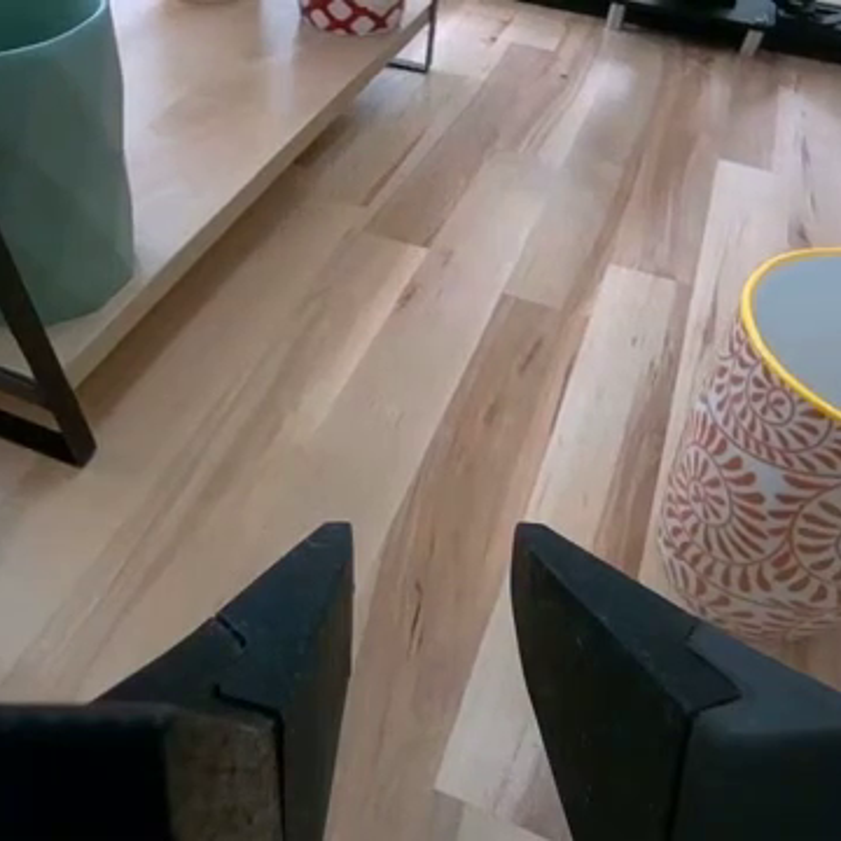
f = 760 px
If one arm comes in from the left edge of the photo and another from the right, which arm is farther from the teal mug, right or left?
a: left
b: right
b
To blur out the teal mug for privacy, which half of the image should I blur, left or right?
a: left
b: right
a
